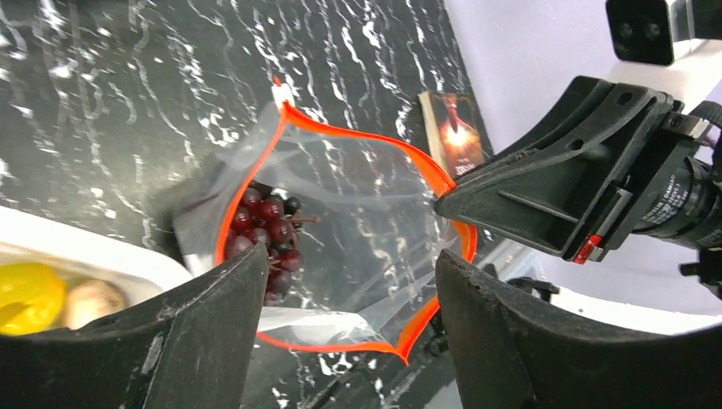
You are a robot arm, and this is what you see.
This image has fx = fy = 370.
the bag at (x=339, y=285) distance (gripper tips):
336 mm
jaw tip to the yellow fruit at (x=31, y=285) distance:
246 mm
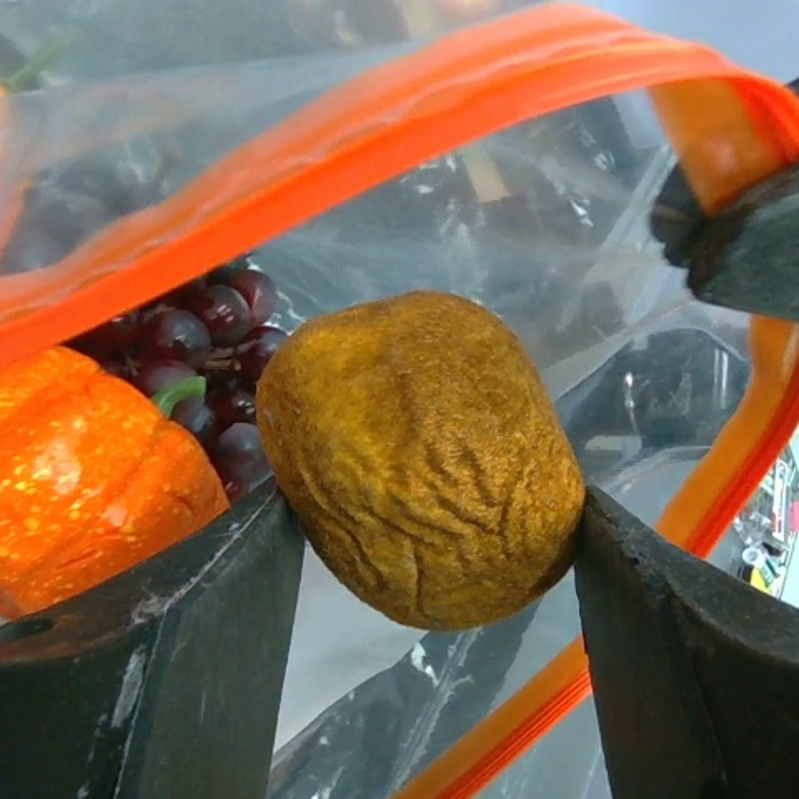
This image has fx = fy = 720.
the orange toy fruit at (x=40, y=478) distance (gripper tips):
77 mm
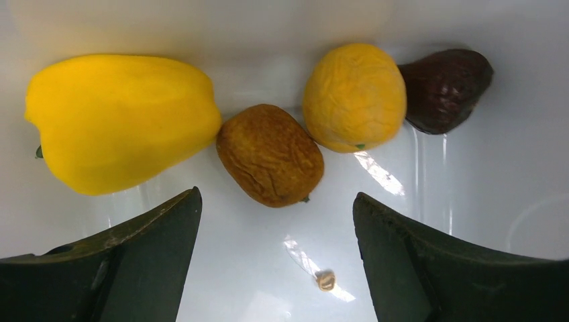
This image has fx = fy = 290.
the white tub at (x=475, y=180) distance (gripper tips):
138 mm
